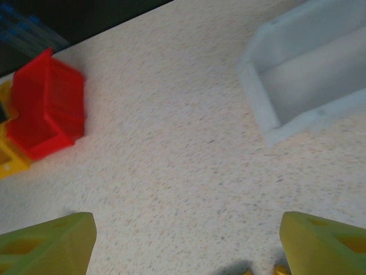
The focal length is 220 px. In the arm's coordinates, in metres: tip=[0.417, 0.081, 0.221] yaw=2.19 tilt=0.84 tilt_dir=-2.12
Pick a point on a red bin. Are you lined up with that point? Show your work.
Red bin: pixel (48, 109)
Spot straight below the gripper: (255, 213)
Offset right in the picture ≈ -0.303 m
Offset up in the picture ≈ 0.167 m
Picture right, in the arm's axes = (cos(yaw), sin(yaw)) = (cos(2.19), sin(2.19)) = (-0.580, 0.814)
Picture up, in the arm's axes = (-sin(yaw), cos(yaw)) = (-0.814, -0.580)
Move = offset right * picture right + offset up * picture up = -0.303 * (-0.580, 0.814) + 0.167 * (-0.814, -0.580) = (0.040, -0.344) m
New position = tip + move = (0.417, 0.081) + (0.040, -0.344) = (0.457, -0.263) m
Length of the move = sqrt(0.040^2 + (-0.344)^2) = 0.346 m
Lined up (within 0.02 m)? 0.346 >= 0.02, so no
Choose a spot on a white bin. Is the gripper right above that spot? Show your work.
White bin: pixel (308, 86)
Spot straight below the gripper: (255, 213)
Offset right in the picture ≈ 0.082 m
Offset up in the picture ≈ 0.153 m
Picture right, in the arm's axes = (cos(yaw), sin(yaw)) = (cos(2.19), sin(2.19)) = (-0.580, 0.814)
Picture up, in the arm's axes = (-sin(yaw), cos(yaw)) = (-0.814, -0.580)
Move = offset right * picture right + offset up * picture up = 0.082 * (-0.580, 0.814) + 0.153 * (-0.814, -0.580) = (-0.172, -0.022) m
New position = tip + move = (0.417, 0.081) + (-0.172, -0.022) = (0.245, 0.059) m
Length of the move = sqrt((-0.172)^2 + (-0.022)^2) = 0.173 m
Lined up (within 0.02 m)? 0.173 >= 0.02, so no
